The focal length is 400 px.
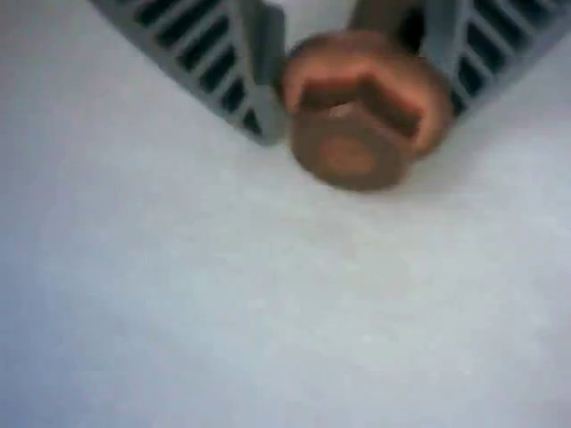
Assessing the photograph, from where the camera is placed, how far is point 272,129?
0.335ft

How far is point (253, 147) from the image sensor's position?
0.418 ft

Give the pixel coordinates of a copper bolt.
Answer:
(352, 134)
